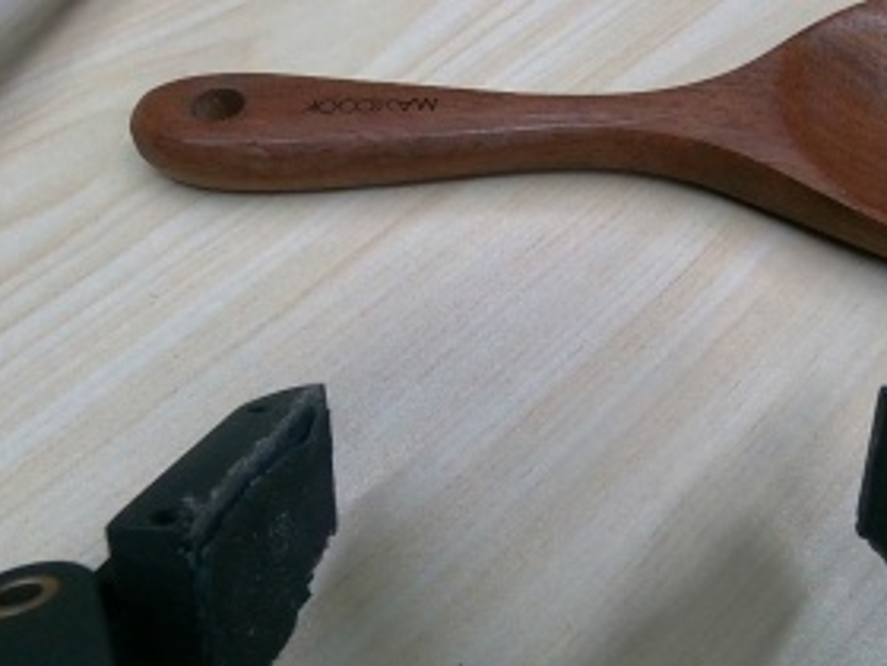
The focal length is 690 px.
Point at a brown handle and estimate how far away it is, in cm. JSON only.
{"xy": [232, 131], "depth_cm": 13.1}
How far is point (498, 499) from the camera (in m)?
0.12
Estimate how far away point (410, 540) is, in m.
0.11
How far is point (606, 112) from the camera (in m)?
0.14
